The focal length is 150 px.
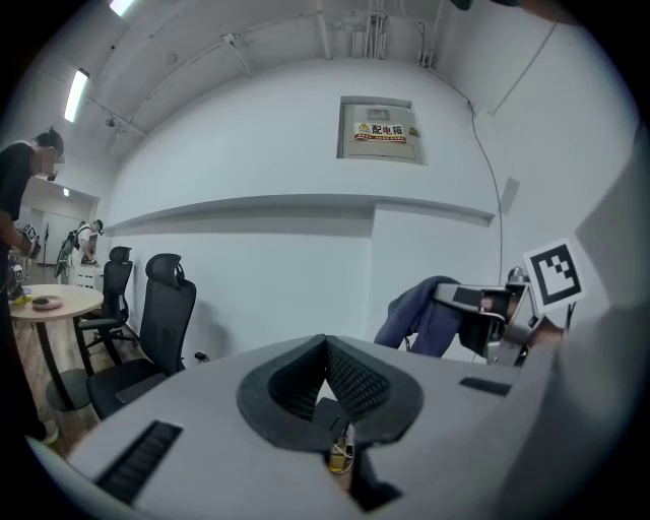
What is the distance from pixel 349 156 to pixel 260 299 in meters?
0.923

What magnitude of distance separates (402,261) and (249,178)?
877 millimetres

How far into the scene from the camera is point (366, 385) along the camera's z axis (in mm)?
63

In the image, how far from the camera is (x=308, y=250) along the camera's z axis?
0.814 meters

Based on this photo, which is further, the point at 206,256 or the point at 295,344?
the point at 206,256

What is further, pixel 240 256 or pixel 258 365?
pixel 240 256

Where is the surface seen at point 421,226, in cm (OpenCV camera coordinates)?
(45.2, -15.4, 63.9)

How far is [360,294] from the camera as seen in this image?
2.514 ft

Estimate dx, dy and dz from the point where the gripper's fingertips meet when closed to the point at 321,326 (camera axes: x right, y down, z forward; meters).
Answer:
(-0.028, 0.305, 0.673)

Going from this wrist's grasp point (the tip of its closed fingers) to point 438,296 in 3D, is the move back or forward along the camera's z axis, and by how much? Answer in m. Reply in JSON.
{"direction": "forward", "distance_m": 0.070}

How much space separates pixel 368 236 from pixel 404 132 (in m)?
0.654

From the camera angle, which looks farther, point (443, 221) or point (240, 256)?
point (240, 256)

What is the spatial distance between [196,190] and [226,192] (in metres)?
0.300

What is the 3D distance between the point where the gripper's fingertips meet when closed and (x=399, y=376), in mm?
61

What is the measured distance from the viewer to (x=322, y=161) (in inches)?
26.21

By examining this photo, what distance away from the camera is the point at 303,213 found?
83.0 cm

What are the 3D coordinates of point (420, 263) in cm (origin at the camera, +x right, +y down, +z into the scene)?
(43.6, 1.7, 63.3)

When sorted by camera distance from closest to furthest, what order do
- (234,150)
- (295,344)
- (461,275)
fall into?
1. (295,344)
2. (461,275)
3. (234,150)

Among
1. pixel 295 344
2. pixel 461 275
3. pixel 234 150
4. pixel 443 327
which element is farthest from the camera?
pixel 234 150

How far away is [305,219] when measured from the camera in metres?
0.826

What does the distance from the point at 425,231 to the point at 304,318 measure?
2.472ft

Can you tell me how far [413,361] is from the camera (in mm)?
66

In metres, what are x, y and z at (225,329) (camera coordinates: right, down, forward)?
(-0.652, 0.460, 0.855)

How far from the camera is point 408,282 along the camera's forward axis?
2.089 ft

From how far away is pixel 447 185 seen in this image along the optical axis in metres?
0.579

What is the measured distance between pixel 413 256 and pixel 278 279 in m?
0.698

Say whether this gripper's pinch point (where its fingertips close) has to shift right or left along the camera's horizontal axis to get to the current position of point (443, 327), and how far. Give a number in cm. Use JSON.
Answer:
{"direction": "right", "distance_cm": 15.2}
